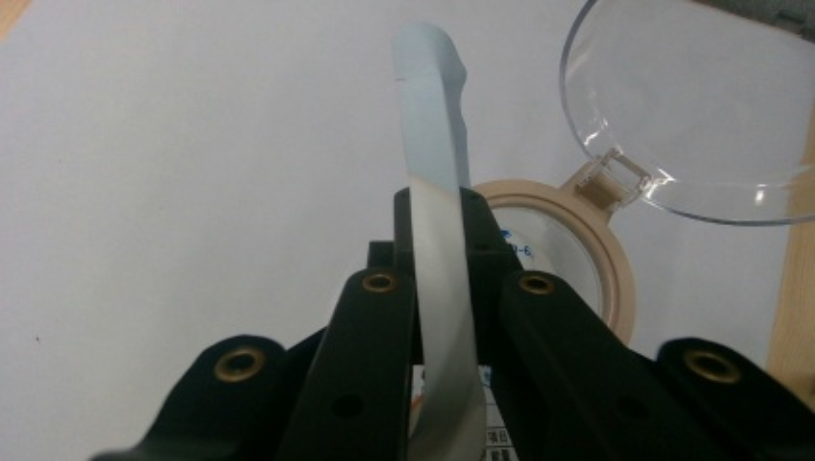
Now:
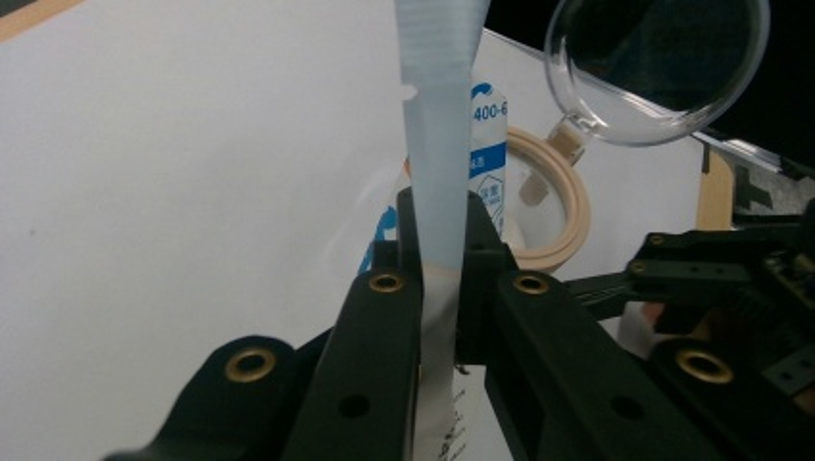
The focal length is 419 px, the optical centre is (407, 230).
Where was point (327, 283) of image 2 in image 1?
hidden
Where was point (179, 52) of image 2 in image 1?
[132, 78]
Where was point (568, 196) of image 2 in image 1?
[602, 273]
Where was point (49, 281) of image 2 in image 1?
[73, 386]
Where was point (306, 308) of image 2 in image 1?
hidden
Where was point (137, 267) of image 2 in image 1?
[149, 357]
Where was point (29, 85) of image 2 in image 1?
out of view
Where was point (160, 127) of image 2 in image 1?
[134, 185]
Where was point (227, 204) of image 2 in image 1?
[221, 267]
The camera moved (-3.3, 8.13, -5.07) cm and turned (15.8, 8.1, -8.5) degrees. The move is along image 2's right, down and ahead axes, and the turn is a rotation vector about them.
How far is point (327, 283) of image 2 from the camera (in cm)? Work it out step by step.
Same point in image 1: hidden, so can't triangulate
Depth by eye: about 24.9 cm
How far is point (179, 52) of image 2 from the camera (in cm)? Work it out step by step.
Same point in image 1: (132, 78)
Lens distortion: small
With the camera's turn undone = (132, 78) rotated by (-15.8, -8.1, 8.5) degrees = (83, 147)
Disparity in x = 83 - 179 = -96 px
Pixels from centre = 83 - 407 = -324 px
Depth = (focal length * move right - pixels from centre * move ahead) / disparity = (419 * (-3.3) - (-324) * (-5.07)) / (-96) = (-1382.7 - 1642.68) / (-96) = -3025.38 / (-96) = 31.5 cm
